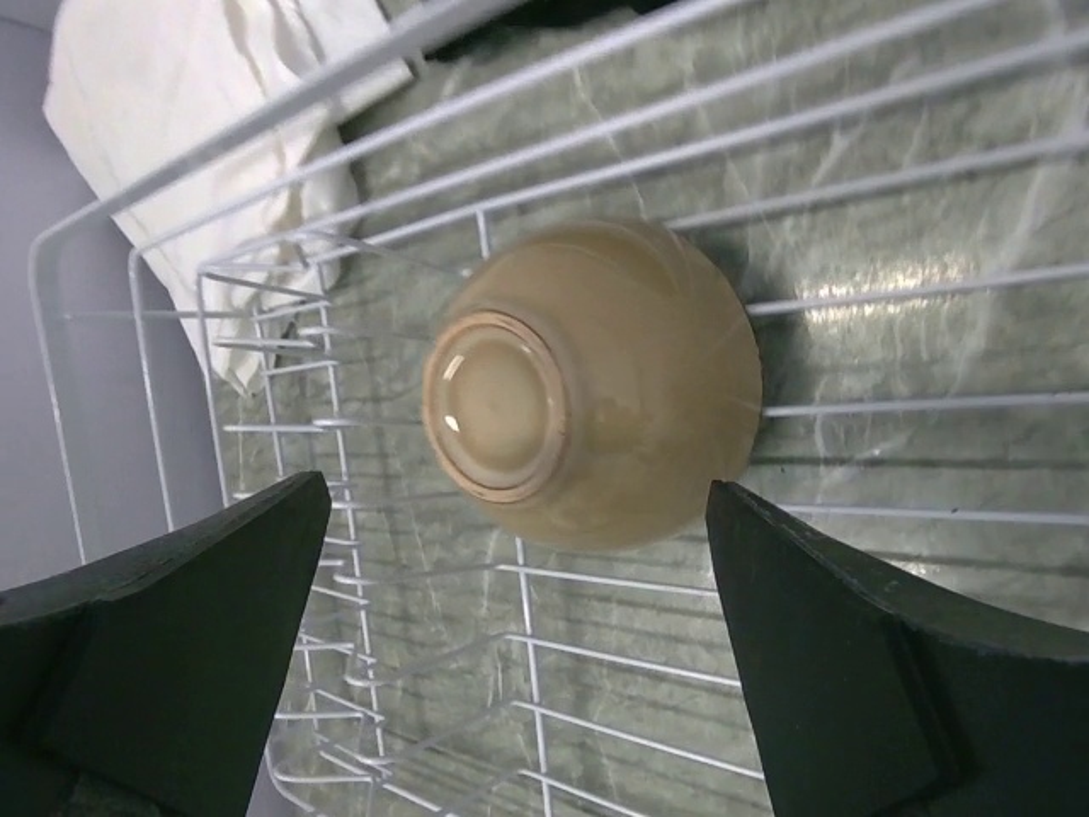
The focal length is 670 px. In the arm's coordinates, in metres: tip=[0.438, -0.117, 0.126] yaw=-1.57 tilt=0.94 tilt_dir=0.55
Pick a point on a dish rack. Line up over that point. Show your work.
Dish rack: pixel (875, 160)
Where the gripper would land: (583, 471)
Offset right in the picture ≈ 0.051 m
Offset up in the picture ≈ 0.086 m
Picture right, in the arm's axes = (cos(yaw), sin(yaw)) = (cos(-1.57), sin(-1.57)) = (0.001, -1.000)
Picture up, in the arm's axes = (-sin(yaw), cos(yaw)) = (1.000, 0.001)
Move = offset right · picture right + offset up · picture up = 0.051 · (0.001, -1.000) + 0.086 · (1.000, 0.001) = (0.086, -0.051) m
Target = tip + move = (0.438, -0.117) + (0.086, -0.051) = (0.524, -0.168) m
Distance to move = √(0.086² + (-0.051)²) = 0.100 m
Lined up already (within 0.02 m)? 0.100 ≥ 0.02, so no
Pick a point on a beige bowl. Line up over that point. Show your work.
Beige bowl: pixel (591, 373)
Where the gripper would land: (583, 471)
Offset right in the picture ≈ 0.001 m
Offset up in the picture ≈ 0.025 m
Picture right, in the arm's axes = (cos(yaw), sin(yaw)) = (cos(-1.57), sin(-1.57)) = (0.001, -1.000)
Picture up, in the arm's axes = (-sin(yaw), cos(yaw)) = (1.000, 0.001)
Move = offset right · picture right + offset up · picture up = 0.001 · (0.001, -1.000) + 0.025 · (1.000, 0.001) = (0.025, -0.001) m
Target = tip + move = (0.438, -0.117) + (0.025, -0.001) = (0.463, -0.118) m
Distance to move = √(0.025² + (-0.001)²) = 0.025 m
Lined up already (within 0.02 m)? 0.025 ≥ 0.02, so no
